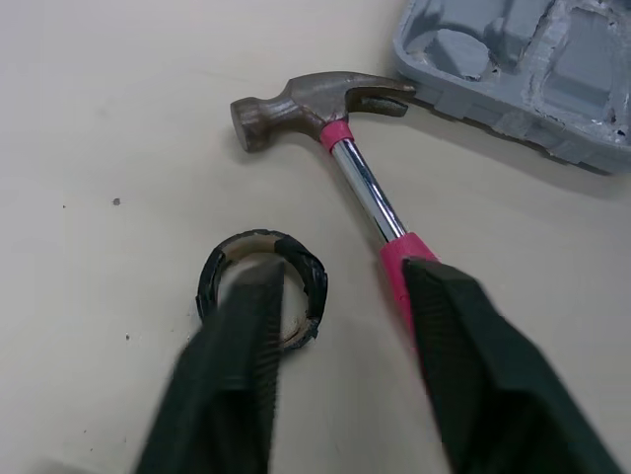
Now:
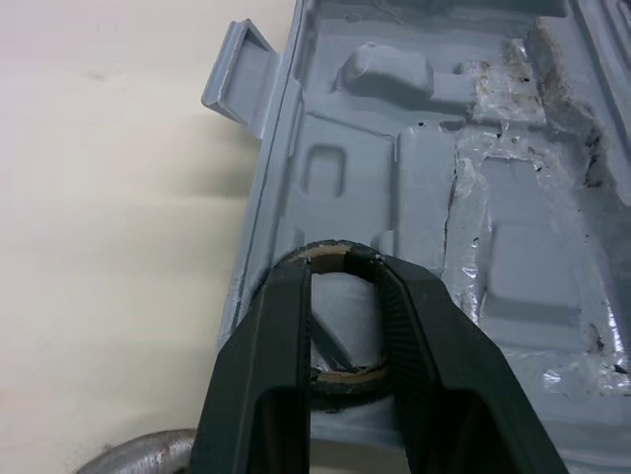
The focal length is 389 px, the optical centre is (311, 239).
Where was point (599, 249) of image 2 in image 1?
out of view
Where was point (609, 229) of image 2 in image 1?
out of view
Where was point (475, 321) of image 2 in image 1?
[539, 86]
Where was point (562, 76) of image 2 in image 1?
out of view
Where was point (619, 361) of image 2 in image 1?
[622, 128]
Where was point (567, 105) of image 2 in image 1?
out of view
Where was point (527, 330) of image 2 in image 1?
[571, 100]
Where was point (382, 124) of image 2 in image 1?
out of view
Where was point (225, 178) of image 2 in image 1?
out of view
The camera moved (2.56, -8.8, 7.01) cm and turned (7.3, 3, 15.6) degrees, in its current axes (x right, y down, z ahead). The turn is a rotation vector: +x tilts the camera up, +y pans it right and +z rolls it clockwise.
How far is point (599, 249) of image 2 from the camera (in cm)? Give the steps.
In image 1: out of view, so can't triangulate
Depth by eye ~ 11.4 cm
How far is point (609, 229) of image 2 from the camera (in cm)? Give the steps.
In image 1: out of view, so can't triangulate
Depth by eye ~ 11.7 cm
